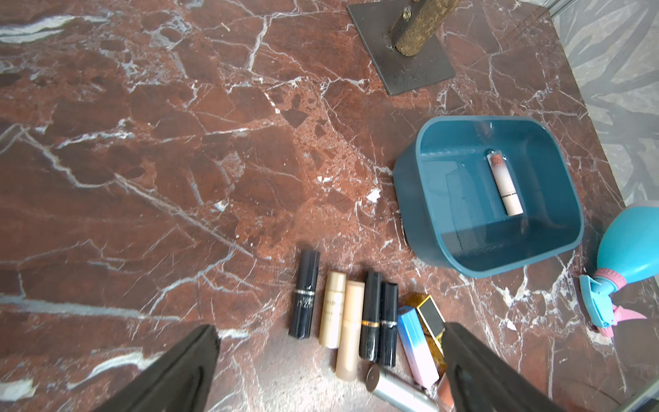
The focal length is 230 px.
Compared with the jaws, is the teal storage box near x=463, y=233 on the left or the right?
right
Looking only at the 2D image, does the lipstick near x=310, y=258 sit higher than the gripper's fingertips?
yes
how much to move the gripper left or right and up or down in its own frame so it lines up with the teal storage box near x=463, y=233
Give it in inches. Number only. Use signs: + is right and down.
7.2, 3.4
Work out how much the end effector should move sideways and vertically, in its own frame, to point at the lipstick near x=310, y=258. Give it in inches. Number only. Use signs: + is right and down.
-0.7, 2.3
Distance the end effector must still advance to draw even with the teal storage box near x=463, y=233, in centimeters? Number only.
20.0
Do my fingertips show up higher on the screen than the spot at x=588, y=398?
yes
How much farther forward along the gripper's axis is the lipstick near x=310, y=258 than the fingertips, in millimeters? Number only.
119
